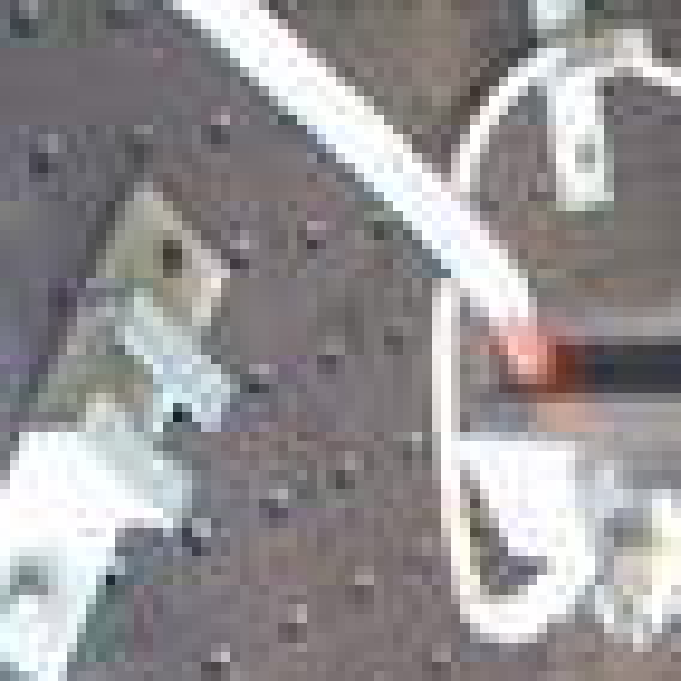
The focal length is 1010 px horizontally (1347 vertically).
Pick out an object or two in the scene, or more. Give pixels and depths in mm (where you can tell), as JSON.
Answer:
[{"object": "cable", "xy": [273, 81]}, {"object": "fixture", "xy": [100, 426], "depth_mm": 194}]

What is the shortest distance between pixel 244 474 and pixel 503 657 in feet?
0.354

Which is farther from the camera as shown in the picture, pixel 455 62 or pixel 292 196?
pixel 455 62

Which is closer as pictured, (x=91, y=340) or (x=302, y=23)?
(x=91, y=340)

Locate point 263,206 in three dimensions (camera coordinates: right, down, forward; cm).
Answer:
(-2.0, -2.6, 25.7)

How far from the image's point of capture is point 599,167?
34.9cm

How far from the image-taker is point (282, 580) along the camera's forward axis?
25.4cm

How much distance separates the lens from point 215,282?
24.1 centimetres

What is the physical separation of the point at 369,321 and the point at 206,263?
2.21 inches

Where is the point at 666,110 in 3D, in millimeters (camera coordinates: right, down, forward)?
(131, -70, 389)

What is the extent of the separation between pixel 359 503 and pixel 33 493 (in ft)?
0.315

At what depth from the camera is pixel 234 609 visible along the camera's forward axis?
244mm

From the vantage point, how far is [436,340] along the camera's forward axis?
28.8cm

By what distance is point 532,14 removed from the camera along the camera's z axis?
33.3cm

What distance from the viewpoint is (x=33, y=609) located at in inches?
7.97

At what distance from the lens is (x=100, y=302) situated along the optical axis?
0.210 metres

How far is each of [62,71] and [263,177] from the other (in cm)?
5.8

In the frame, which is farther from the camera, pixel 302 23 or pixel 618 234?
pixel 618 234
